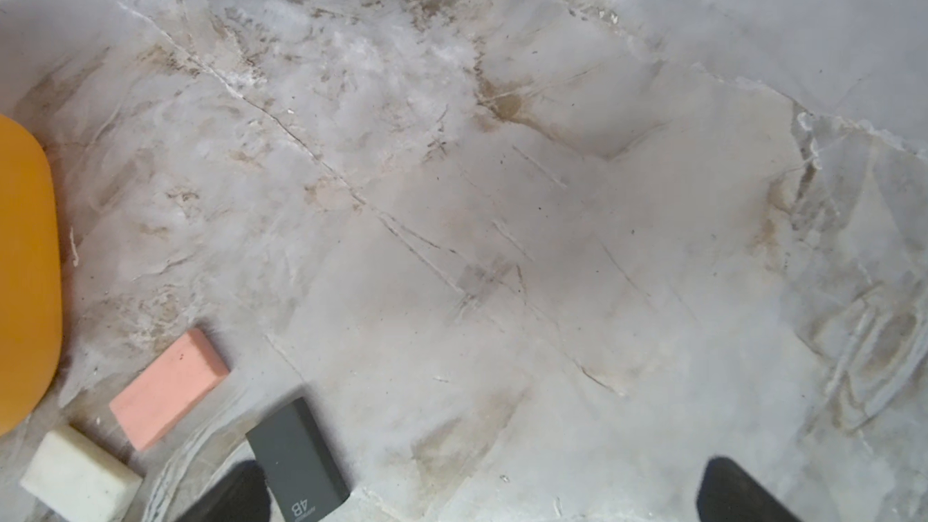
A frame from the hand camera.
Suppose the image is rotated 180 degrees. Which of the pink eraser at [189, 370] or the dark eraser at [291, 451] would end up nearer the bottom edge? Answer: the pink eraser
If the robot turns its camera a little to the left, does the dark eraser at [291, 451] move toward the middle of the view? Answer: yes
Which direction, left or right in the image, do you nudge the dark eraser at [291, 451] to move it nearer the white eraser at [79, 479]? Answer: left
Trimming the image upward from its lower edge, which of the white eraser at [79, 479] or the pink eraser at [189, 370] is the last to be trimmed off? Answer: the pink eraser
